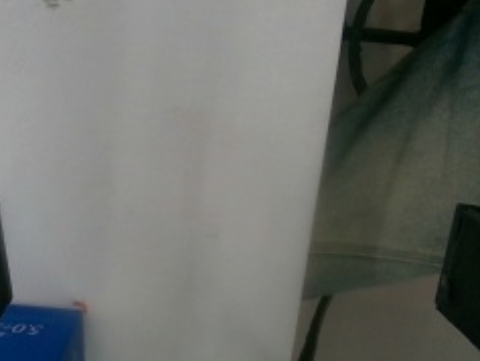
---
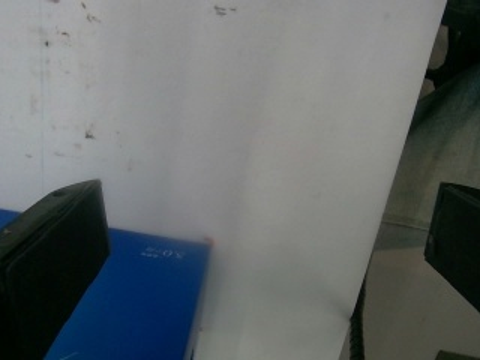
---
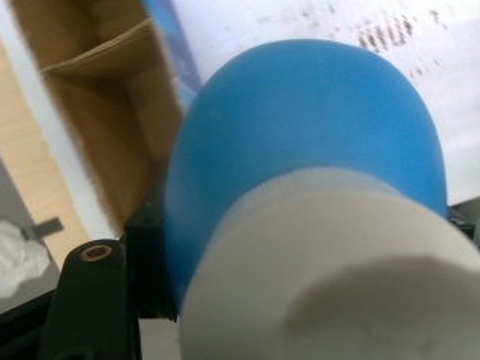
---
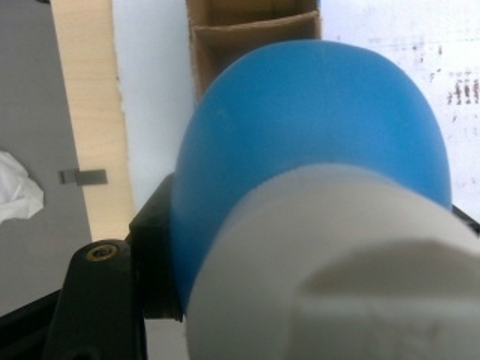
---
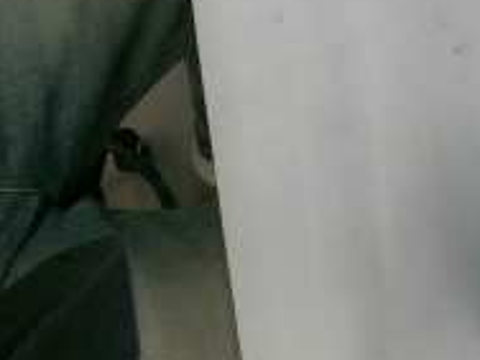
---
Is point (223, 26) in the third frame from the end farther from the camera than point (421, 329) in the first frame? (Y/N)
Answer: N
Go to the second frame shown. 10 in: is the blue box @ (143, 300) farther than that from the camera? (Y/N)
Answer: N
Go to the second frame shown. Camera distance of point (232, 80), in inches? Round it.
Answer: 10 in
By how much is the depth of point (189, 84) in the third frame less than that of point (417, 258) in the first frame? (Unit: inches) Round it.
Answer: 4 in
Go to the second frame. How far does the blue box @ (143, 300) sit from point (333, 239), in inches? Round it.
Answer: 7 in
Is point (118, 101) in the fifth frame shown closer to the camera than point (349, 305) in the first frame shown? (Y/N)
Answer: Y
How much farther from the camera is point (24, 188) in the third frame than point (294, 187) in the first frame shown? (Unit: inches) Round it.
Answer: 8 in
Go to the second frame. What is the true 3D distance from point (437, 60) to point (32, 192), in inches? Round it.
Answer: 32 in
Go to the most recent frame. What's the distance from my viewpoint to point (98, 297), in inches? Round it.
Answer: 3 in
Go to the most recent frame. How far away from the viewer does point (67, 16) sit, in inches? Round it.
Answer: 17 in
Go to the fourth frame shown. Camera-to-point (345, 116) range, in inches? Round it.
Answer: 3 in
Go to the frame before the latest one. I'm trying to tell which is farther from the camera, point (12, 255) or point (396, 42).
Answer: point (12, 255)
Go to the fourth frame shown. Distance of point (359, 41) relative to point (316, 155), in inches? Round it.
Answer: 15 in
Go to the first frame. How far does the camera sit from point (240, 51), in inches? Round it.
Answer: 10 in
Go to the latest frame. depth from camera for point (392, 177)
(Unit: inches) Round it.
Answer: 10 in
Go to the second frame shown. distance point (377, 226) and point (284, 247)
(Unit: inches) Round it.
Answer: 3 in
